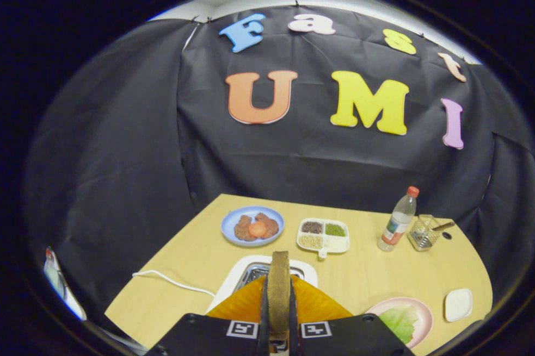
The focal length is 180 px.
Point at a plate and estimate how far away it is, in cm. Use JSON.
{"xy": [252, 210], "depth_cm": 62.5}
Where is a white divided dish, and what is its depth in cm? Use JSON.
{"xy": [332, 243], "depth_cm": 49.2}
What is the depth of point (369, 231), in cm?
57.2
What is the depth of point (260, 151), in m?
0.739
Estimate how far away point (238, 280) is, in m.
0.211
